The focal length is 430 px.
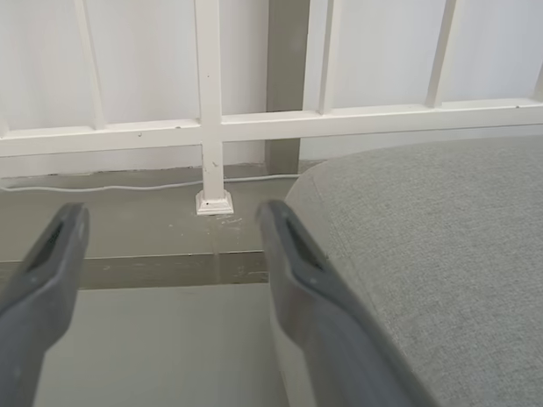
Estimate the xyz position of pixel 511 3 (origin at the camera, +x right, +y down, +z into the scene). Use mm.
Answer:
(449, -382, 924)

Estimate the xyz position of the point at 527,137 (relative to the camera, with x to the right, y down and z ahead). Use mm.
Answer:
(260, -70, 519)

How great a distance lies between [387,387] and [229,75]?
999mm

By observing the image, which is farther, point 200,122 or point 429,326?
point 200,122

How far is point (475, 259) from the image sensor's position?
1.130ft

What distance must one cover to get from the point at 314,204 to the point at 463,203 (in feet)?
0.412

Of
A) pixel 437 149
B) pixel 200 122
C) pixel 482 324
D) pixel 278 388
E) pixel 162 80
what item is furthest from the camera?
pixel 162 80

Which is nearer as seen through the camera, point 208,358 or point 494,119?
point 208,358

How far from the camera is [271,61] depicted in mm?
928

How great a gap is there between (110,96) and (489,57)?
80.2cm

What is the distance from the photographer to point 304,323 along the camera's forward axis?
0.277 ft

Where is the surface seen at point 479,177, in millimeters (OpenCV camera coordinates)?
(177, -24, 433)

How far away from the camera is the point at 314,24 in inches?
36.38

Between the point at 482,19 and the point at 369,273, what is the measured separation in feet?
2.566

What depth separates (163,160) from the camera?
102.8cm

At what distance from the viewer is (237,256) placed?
2.513ft

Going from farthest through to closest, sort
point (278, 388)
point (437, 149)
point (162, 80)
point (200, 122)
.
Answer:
1. point (162, 80)
2. point (200, 122)
3. point (278, 388)
4. point (437, 149)

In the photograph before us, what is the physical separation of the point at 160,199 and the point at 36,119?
15.20 inches

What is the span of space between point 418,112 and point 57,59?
750 mm

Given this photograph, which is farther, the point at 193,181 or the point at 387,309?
the point at 193,181

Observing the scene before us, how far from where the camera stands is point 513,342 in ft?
0.938

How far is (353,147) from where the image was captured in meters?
1.081

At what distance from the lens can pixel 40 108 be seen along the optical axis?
93.2 cm
